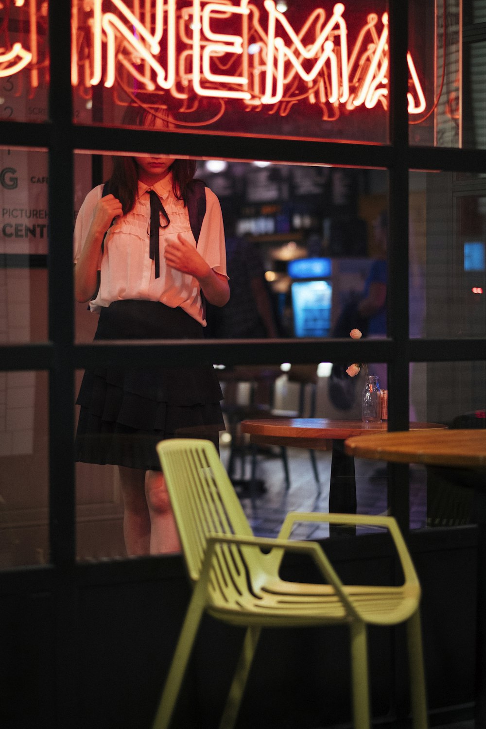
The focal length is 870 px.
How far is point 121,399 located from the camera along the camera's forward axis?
8.87 ft

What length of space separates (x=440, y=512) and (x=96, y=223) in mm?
1301

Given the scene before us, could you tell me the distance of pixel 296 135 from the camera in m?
2.31

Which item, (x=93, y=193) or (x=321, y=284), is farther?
(x=321, y=284)

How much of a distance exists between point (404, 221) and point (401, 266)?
124 millimetres

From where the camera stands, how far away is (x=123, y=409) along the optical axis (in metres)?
2.70

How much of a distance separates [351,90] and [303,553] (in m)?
1.28

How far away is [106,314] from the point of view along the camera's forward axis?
105 inches

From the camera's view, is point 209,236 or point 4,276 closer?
point 209,236

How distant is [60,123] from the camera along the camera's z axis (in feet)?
6.68

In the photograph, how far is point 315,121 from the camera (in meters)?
2.38

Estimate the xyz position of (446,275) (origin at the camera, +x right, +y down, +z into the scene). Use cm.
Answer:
(65, -28, 277)

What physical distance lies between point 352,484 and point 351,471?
0.15 ft

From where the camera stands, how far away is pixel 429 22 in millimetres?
2514

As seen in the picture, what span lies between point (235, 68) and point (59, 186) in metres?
0.63

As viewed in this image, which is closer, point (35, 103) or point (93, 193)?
point (35, 103)

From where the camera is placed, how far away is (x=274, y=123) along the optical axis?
91.8 inches

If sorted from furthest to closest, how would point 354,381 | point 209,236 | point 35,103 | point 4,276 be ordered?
point 354,381 → point 4,276 → point 209,236 → point 35,103

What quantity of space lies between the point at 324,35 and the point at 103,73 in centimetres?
67

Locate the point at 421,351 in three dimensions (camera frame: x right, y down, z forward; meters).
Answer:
(0.50, -0.04, 2.42)

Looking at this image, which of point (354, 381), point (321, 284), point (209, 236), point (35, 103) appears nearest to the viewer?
point (35, 103)

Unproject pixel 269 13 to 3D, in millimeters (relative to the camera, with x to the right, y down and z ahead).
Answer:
(71, -955, 2369)

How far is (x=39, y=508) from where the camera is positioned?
2463 mm
